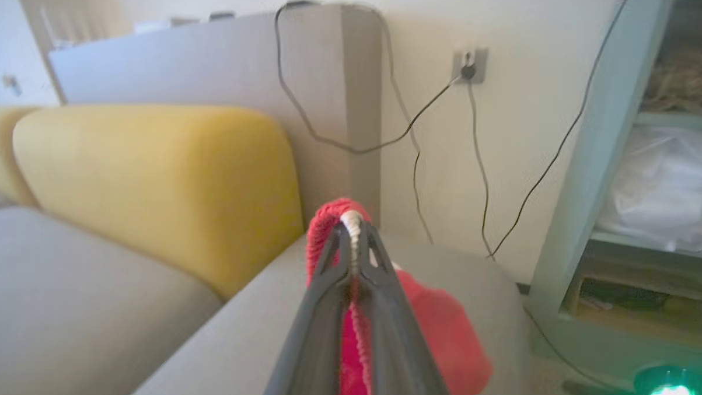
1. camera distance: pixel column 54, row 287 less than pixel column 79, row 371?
No.
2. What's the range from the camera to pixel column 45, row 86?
1.489 m.
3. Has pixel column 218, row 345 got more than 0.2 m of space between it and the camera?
Yes.
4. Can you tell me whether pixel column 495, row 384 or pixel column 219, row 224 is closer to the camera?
Pixel column 495, row 384.
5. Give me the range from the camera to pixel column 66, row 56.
1.264 m.
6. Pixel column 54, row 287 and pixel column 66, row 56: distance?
1.318 m.
